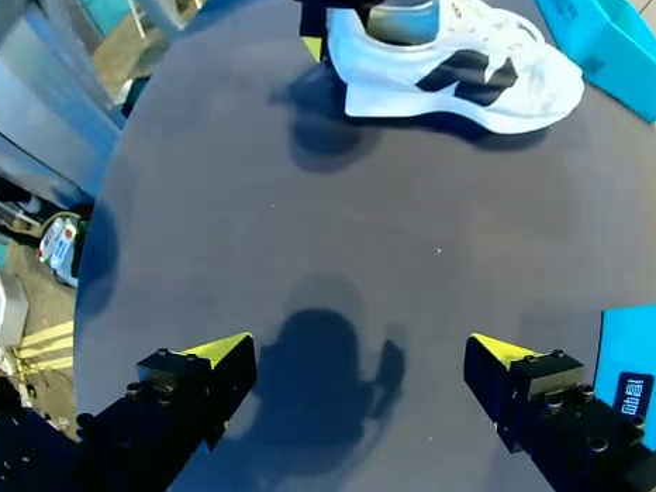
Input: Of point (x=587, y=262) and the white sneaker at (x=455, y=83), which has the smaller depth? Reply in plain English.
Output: Closer: the white sneaker at (x=455, y=83)
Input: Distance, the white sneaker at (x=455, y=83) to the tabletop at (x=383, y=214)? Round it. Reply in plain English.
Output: I'd say 14 cm.
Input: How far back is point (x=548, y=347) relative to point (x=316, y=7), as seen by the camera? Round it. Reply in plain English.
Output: Looks like 5 cm.
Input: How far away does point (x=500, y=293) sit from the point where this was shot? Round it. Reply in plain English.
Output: 26 cm from the camera.
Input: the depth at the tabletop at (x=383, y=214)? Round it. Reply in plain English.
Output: 27 cm from the camera.
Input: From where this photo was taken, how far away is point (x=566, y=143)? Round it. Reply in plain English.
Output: I'd estimate 29 cm.
